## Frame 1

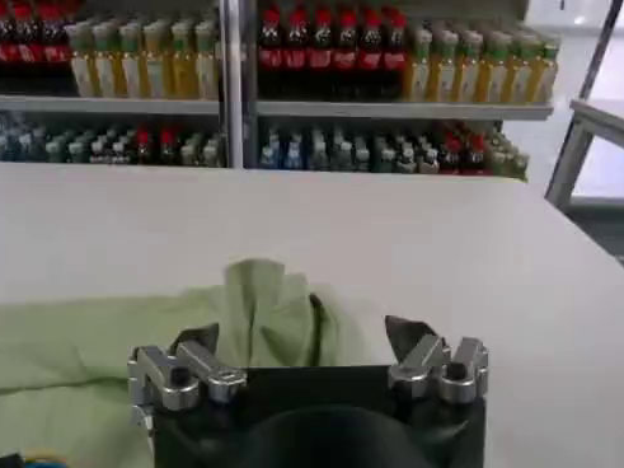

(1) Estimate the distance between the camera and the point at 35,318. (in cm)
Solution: 32.5 cm
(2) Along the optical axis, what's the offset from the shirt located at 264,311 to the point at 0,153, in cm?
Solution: 94.4 cm
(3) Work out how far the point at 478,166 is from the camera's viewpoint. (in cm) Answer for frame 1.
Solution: 137.7 cm
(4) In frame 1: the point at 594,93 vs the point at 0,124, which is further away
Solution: The point at 594,93
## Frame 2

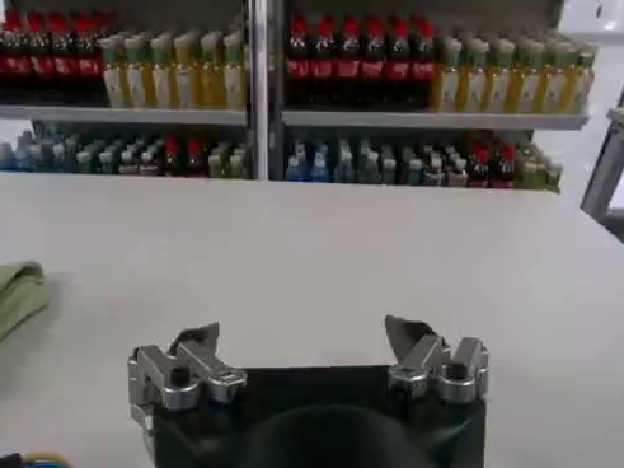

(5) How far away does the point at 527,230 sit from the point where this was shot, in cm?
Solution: 50.8 cm
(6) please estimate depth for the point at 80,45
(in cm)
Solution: 118.7 cm
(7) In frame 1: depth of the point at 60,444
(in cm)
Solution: 23.4 cm
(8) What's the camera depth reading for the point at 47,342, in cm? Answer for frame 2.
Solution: 31.4 cm
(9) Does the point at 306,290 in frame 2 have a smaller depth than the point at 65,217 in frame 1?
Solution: Yes
